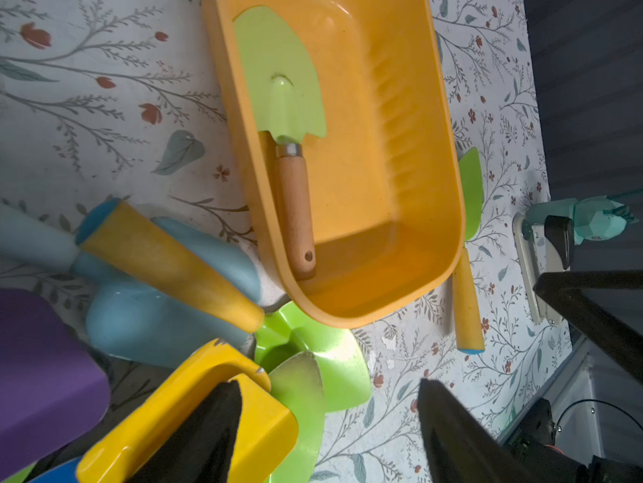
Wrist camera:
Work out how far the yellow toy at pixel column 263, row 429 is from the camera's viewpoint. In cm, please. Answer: Roughly 17 centimetres
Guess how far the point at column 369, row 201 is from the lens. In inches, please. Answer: Roughly 10 inches
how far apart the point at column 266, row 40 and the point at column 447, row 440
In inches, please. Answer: Roughly 9 inches
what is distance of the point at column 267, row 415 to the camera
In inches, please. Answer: Roughly 7 inches
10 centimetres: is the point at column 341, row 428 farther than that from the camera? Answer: Yes
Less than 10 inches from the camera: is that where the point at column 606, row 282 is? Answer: Yes
